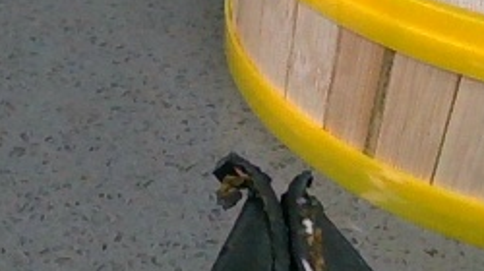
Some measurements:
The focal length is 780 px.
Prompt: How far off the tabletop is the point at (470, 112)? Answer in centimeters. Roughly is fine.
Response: Its height is 4 cm.

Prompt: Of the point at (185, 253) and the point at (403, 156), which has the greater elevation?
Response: The point at (403, 156) is higher.

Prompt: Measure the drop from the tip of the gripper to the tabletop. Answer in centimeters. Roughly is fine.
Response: The tips are 8 cm up.

